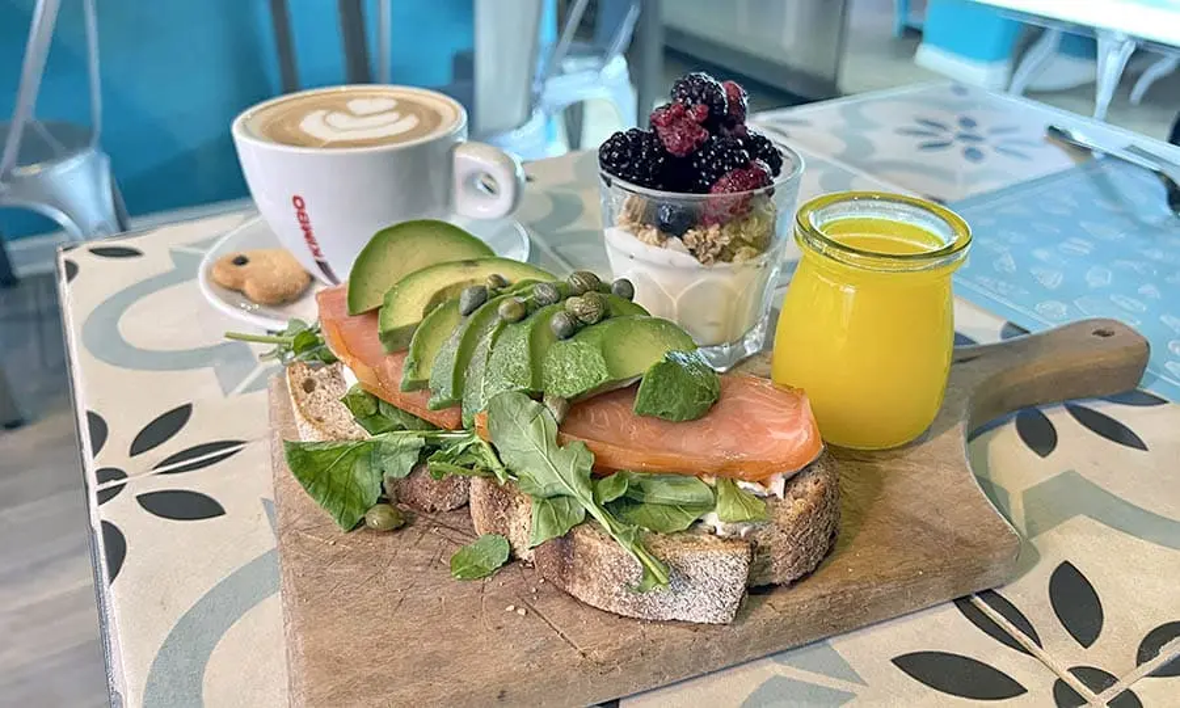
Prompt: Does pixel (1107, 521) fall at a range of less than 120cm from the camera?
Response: Yes

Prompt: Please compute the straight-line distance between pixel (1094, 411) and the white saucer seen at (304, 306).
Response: 33.8cm

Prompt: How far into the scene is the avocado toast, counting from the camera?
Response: 45.9cm

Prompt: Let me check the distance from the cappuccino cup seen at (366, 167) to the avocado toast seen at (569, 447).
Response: 20.0cm

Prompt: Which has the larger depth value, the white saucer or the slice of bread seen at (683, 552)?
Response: The white saucer

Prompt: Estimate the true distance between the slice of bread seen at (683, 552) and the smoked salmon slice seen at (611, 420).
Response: 5.0cm

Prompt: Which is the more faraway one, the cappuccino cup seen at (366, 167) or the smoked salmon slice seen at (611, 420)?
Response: The cappuccino cup

